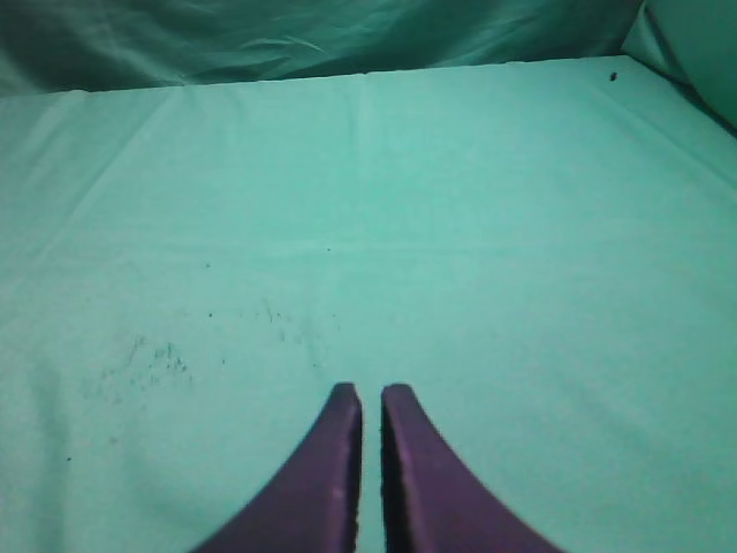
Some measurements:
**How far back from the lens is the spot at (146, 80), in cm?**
Approx. 72.8 centimetres.

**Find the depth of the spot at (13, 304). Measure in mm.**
Approx. 386 millimetres.

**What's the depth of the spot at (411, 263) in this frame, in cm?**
Approx. 38.3 centimetres.

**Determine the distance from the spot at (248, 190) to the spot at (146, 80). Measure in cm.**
Approx. 35.1 centimetres.

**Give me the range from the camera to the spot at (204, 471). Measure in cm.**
Approx. 27.2 centimetres.

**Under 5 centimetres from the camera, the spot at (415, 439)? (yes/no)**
No.

